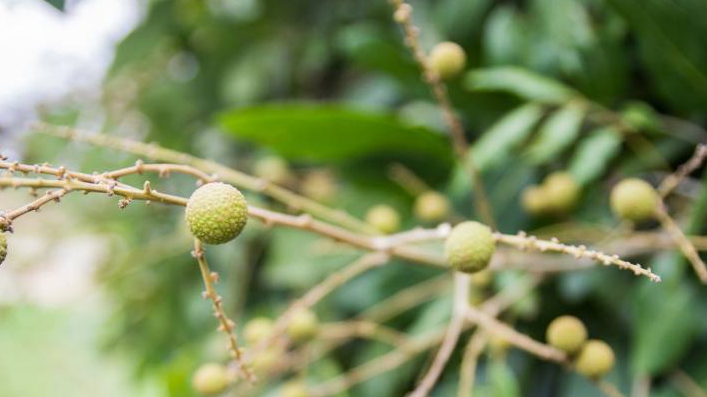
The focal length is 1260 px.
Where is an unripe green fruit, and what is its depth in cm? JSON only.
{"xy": [216, 213], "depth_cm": 29.8}
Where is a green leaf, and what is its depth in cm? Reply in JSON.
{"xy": [332, 131], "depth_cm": 48.7}
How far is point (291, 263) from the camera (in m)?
0.605
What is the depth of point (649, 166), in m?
0.482
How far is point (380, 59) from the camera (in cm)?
51.6
